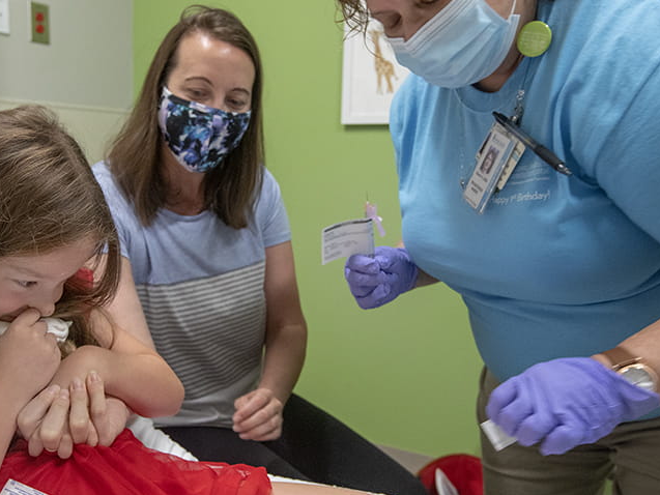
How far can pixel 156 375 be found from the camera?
1172mm

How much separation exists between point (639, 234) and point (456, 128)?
13.7 inches

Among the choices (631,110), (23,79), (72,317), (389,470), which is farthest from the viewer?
(23,79)

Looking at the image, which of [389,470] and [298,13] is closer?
[389,470]

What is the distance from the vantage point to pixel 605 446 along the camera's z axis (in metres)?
1.27

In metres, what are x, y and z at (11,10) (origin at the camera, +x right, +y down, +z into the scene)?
(-1.03, -0.77, 2.11)

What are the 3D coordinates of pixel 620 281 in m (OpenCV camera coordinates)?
(0.43, 0.05, 1.07)

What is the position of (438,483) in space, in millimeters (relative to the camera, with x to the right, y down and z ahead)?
(320, 703, 2057)

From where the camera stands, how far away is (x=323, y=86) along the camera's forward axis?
2392mm

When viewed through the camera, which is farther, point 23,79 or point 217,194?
point 23,79

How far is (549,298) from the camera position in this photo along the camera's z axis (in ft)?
3.67

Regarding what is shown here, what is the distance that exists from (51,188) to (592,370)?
2.57ft

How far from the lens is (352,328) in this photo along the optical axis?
2454mm

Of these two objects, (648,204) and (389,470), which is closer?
(648,204)

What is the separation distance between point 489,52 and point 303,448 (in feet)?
3.28

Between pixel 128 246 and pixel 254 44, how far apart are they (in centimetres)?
55

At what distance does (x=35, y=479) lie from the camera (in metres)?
0.95

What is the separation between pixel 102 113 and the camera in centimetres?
254

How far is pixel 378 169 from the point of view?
7.65ft

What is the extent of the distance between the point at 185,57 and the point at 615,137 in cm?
91

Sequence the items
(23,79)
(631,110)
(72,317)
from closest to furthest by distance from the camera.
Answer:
1. (631,110)
2. (72,317)
3. (23,79)

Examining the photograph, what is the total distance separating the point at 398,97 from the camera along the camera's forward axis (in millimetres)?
1397

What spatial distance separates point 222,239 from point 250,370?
349mm
